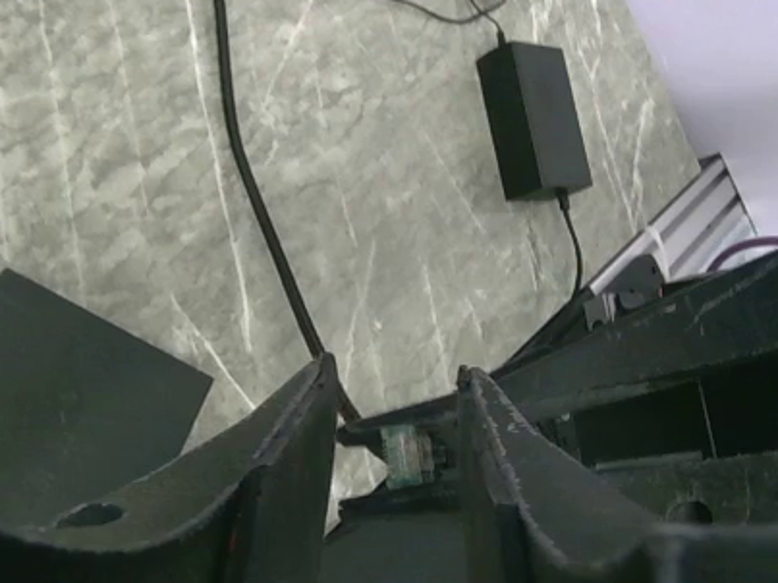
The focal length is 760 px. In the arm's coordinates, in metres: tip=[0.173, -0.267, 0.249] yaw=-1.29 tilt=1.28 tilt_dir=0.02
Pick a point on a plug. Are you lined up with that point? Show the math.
Plug: pixel (406, 452)
Spot straight below the gripper: (73, 448)
Offset right in the image ≈ 0.017 m
Offset up in the image ≈ -0.011 m
Image right, in the arm's axes = (cos(yaw), sin(yaw)) = (cos(-1.29), sin(-1.29)) = (0.277, -0.961)
Image up, in the arm's axes = (-sin(yaw), cos(yaw)) = (0.961, 0.277)
Move = offset right × image right + offset up × image up = 0.017 × (0.277, -0.961) + (-0.011) × (0.961, 0.277) = (-0.006, -0.019) m
Goal = tip + move = (0.173, -0.267) + (-0.006, -0.019) = (0.167, -0.286) m
Length of the move = √((-0.006)² + (-0.019)²) = 0.01992 m
Lined up (within 0.02 m)? 0.01992 < 0.02, so yes
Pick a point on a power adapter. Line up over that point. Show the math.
Power adapter: pixel (535, 116)
Spot straight below the gripper: (73, 448)
Offset right in the image ≈ 0.257 m
Offset up in the image ≈ 0.237 m
Image right, in the arm's axes = (cos(yaw), sin(yaw)) = (cos(-1.29), sin(-1.29)) = (0.277, -0.961)
Image up, in the arm's axes = (-sin(yaw), cos(yaw)) = (0.961, 0.277)
Move = offset right × image right + offset up × image up = 0.257 × (0.277, -0.961) + 0.237 × (0.961, 0.277) = (0.299, -0.181) m
Goal = tip + move = (0.173, -0.267) + (0.299, -0.181) = (0.472, -0.448) m
Length of the move = √(0.299² + (-0.181)²) = 0.350 m
Already lined up (within 0.02 m)? 0.350 ≥ 0.02, so no
